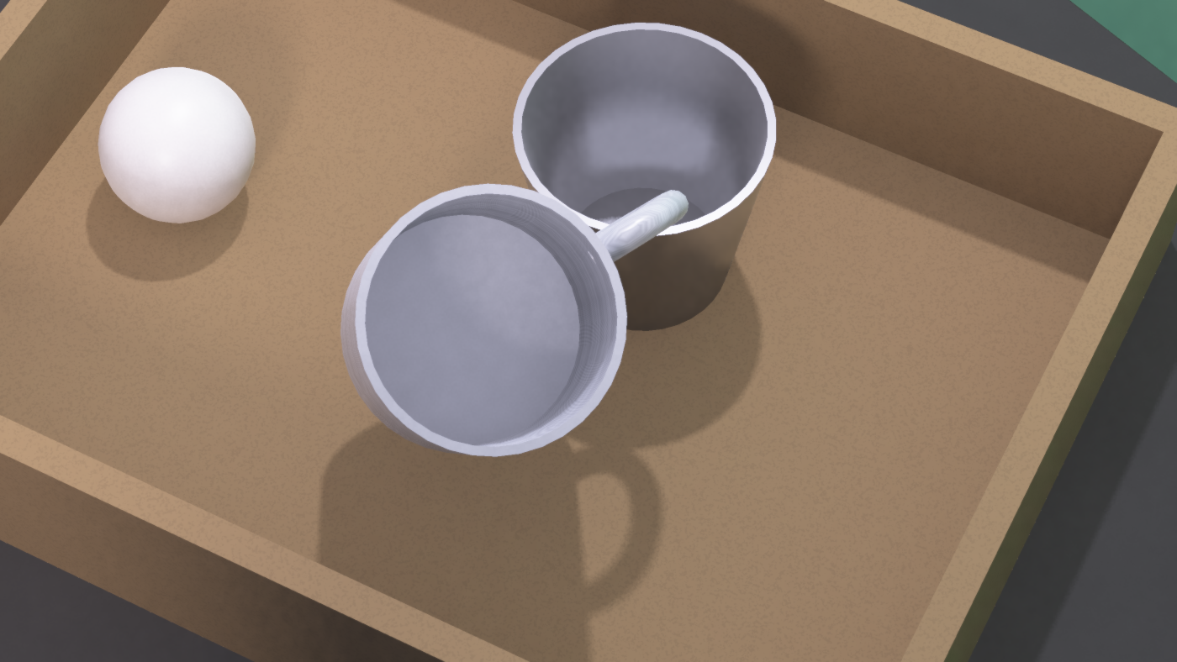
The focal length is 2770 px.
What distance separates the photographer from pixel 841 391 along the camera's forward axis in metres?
0.99

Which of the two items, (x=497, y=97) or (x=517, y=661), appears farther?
(x=497, y=97)

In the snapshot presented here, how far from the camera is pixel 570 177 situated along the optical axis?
3.300 feet

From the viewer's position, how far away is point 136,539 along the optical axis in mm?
896

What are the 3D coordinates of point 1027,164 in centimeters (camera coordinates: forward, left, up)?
(100.7, -16.0, 6.1)

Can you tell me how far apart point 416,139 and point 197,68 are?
9.2 cm

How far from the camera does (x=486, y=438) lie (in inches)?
36.63

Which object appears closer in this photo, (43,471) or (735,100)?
(43,471)

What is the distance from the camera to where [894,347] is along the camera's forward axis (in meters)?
0.99

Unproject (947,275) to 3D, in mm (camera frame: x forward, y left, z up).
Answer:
(1012, -131, 20)

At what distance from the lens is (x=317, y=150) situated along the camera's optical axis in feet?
3.42

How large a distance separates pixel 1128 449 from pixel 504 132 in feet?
0.85

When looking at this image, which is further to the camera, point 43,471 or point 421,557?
point 421,557

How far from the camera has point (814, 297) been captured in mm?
1007

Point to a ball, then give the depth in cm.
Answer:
[176, 144], 98.3 cm

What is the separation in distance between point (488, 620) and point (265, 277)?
6.41 inches

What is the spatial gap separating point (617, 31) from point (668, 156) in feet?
0.21

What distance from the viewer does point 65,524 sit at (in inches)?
36.10
